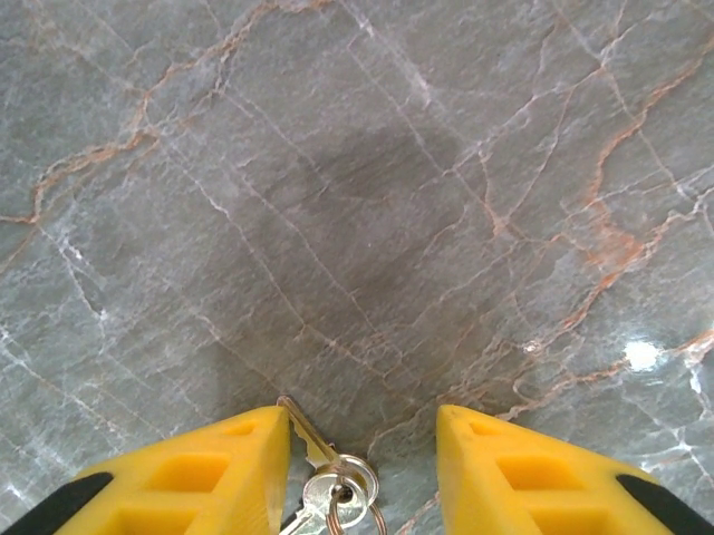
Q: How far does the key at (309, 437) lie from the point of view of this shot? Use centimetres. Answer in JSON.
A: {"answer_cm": 9.3}
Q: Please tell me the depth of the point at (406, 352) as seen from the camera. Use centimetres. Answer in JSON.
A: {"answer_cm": 9.0}
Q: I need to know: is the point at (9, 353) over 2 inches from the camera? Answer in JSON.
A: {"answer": true}
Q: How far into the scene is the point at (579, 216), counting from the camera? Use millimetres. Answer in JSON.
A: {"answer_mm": 84}
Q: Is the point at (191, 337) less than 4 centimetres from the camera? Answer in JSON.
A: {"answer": false}
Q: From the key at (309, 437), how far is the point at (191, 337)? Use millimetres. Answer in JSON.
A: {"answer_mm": 33}
